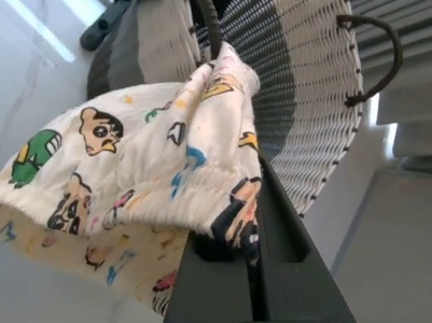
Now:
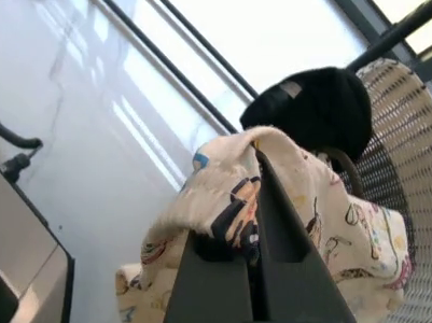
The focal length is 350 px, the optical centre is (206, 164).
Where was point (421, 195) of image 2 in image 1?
[303, 47]
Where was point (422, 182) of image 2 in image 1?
[305, 32]
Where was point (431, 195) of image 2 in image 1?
[312, 46]
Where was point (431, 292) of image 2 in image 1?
[304, 146]
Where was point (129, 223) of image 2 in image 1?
out of view
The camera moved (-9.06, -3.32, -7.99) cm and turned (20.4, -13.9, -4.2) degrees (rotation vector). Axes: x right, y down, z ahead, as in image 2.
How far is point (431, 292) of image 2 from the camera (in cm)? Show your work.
Match in image 1: (304, 146)
Lens distortion: too large to triangulate
Depth ≈ 63.3 cm
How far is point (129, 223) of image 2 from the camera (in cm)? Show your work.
Match in image 1: out of view, so can't triangulate
Depth ≈ 87.6 cm
